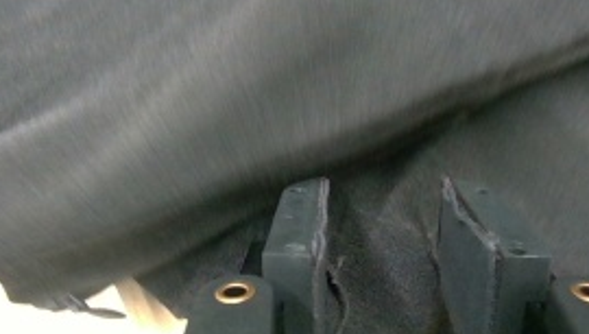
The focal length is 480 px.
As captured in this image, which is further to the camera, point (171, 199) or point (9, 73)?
point (9, 73)

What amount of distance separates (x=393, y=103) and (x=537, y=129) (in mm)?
46

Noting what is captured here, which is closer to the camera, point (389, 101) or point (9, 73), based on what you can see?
point (389, 101)

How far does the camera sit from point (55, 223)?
0.374 ft

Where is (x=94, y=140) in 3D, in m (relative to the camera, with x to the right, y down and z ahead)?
(-0.047, -0.006, 0.118)

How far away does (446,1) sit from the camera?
0.104 meters

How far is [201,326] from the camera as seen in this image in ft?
0.200

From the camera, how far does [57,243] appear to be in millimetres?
115

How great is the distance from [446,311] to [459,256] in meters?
0.020

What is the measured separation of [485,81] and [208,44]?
0.065 m

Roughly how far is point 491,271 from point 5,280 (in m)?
0.120

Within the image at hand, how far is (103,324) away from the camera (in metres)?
0.127

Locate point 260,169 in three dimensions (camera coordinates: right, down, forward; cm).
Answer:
(-0.7, 0.1, 10.6)

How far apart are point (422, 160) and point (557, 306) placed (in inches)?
2.34

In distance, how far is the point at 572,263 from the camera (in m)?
0.104

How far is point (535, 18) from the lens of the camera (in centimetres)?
10.4

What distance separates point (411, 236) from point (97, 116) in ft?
0.268

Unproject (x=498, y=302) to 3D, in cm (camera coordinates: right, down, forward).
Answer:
(3.1, 2.0, 6.7)

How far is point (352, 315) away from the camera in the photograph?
3.97 inches

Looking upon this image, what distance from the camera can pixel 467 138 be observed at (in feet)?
0.388
